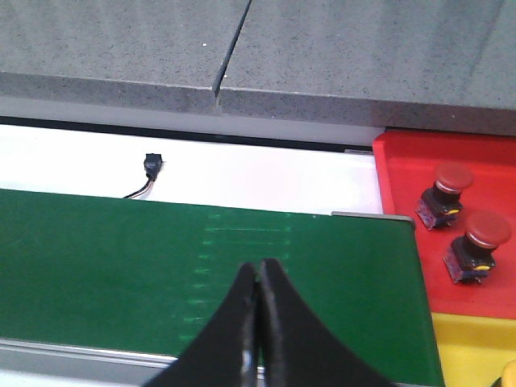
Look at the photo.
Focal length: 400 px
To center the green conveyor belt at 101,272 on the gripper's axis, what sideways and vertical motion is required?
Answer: Left 137 millimeters / down 120 millimeters.
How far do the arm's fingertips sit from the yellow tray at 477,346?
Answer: 335 millimeters.
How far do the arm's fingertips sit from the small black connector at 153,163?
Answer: 424 millimeters.
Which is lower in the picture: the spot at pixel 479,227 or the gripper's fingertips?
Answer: The gripper's fingertips.
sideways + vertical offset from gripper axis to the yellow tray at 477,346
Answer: Right 196 millimeters / down 193 millimeters.
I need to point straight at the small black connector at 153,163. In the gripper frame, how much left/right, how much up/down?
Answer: Left 138 millimeters / down 84 millimeters.
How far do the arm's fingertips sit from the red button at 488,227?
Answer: 320 millimeters.
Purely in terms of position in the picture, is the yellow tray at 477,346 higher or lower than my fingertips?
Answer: Lower.
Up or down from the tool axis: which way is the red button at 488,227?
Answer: Down.
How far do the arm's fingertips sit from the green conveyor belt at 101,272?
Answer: 267 millimeters.
